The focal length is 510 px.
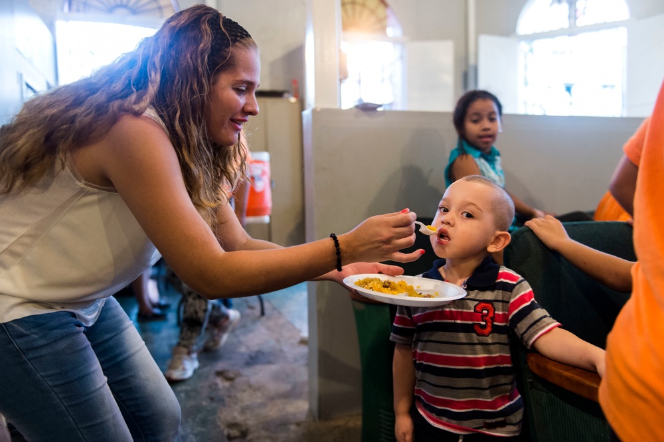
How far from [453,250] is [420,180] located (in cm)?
116

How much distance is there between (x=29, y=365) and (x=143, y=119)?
529 millimetres

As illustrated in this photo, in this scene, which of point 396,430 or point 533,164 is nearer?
point 396,430

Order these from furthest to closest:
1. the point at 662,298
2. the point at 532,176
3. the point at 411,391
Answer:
the point at 532,176, the point at 411,391, the point at 662,298

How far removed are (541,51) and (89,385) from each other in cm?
704

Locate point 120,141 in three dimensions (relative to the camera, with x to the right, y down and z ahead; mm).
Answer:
(-398, -149, 969)

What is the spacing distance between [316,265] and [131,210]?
370 millimetres

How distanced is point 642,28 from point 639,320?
6363mm

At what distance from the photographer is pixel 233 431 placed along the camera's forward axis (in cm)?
227

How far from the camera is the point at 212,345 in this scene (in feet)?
11.0

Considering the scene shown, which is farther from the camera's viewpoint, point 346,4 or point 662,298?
point 346,4

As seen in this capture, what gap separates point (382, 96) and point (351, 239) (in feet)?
20.5

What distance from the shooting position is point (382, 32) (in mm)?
6785

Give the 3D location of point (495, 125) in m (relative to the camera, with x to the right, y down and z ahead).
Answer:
(0.75, -0.44, 2.37)

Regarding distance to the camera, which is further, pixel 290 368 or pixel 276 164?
pixel 276 164

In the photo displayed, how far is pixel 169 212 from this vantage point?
3.12ft

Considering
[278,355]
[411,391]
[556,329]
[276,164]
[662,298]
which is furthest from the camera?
[276,164]

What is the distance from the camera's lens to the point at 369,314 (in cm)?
167

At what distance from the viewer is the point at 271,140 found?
630 centimetres

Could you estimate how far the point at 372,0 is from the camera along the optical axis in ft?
22.1

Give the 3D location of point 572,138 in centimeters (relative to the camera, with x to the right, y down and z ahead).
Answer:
(130, -45, 278)

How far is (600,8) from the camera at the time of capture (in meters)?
6.52

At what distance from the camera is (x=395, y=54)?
22.6 ft
